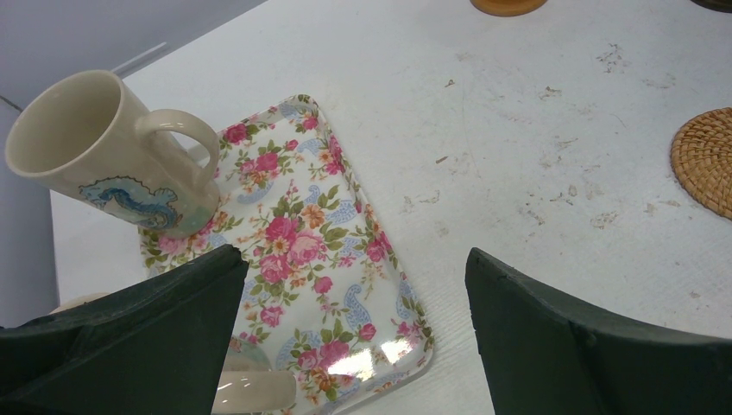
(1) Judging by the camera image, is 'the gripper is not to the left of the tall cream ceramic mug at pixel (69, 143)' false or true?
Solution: true
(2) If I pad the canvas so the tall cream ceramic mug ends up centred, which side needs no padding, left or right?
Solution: right
